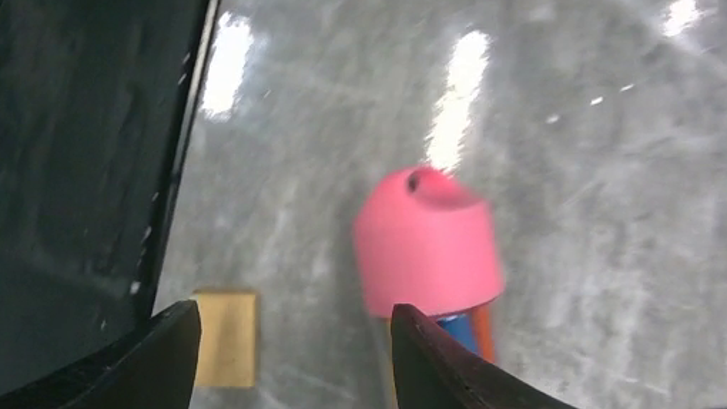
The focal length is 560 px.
**Question:** In a left-to-right mirrored copy of this picture, which half holds the beige eraser: right or left?
**Answer:** right

**Question:** Which vertical line of a 3x3 composition grid lies closer to the beige eraser: right or left?
**Answer:** left

